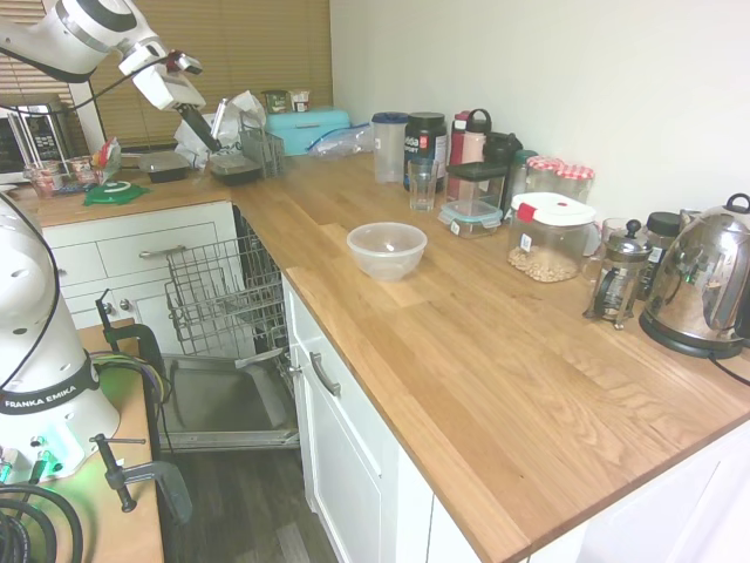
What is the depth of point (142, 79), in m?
0.812
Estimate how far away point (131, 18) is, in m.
0.804
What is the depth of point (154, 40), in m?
0.856
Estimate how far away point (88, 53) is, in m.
0.788
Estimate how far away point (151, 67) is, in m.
0.810
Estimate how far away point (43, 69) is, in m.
0.784
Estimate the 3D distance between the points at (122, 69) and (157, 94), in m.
0.076
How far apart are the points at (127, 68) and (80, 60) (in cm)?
7.3
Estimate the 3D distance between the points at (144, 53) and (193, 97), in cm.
13.6
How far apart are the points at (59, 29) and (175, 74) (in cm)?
19.8
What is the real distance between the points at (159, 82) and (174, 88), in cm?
5.4
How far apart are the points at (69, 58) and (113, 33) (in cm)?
8.8
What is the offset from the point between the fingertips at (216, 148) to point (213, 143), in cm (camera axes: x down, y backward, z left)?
-0.6, 1.2, 0.1
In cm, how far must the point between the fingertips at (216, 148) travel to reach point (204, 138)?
2.9
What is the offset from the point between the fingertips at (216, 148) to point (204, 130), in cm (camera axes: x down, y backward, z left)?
-2.8, 2.5, 1.5
